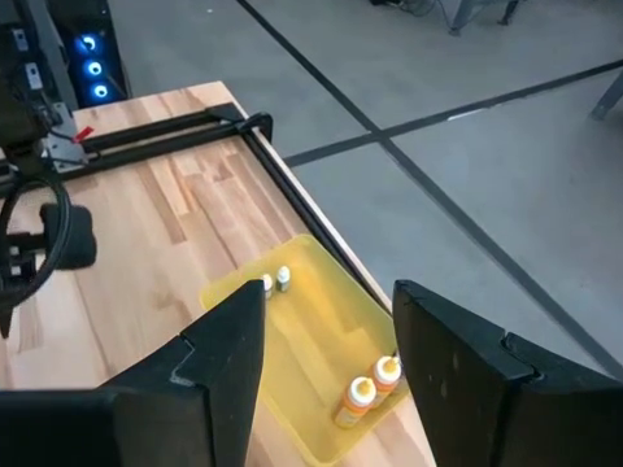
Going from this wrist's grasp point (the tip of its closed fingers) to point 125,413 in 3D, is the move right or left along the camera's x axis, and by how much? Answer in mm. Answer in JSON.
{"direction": "left", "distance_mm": 22}

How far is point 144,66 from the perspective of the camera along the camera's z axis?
8.024 feet

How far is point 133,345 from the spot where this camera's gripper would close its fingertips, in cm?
50.8

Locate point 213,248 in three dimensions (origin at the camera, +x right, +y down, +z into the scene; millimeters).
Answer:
(-152, 23, 652)

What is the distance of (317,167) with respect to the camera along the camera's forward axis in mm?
2091

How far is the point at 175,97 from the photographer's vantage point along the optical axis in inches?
34.12

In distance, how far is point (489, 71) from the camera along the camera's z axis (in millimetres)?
2947

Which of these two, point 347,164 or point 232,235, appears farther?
point 347,164

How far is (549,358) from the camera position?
70 mm

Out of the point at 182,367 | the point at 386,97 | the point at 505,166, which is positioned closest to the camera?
the point at 182,367

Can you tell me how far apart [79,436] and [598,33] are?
184.86 inches

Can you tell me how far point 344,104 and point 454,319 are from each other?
2514mm

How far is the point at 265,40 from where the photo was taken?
281.6cm

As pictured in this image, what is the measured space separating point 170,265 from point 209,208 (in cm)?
12.6

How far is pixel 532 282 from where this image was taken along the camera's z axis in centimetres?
182.4

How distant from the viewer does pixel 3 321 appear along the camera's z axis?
344 mm

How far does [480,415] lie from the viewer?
7.3 centimetres

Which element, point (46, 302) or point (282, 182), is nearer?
point (46, 302)

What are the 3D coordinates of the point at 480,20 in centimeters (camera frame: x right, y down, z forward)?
(139.0, -175.6, 348.2)

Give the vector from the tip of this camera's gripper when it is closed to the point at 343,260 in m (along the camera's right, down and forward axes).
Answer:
(0.042, 0.023, 0.552)

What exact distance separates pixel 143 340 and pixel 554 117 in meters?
2.902

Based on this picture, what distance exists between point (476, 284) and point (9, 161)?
165.2cm

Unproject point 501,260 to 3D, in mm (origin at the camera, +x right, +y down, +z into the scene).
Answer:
(832, 116, 1879)

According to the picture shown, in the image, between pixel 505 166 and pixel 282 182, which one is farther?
pixel 505 166

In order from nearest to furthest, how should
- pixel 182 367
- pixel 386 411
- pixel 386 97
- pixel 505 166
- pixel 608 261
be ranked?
pixel 182 367, pixel 386 411, pixel 608 261, pixel 505 166, pixel 386 97

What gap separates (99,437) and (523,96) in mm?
3240

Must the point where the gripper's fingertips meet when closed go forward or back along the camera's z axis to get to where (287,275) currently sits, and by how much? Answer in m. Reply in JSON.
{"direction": "forward", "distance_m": 0.491}
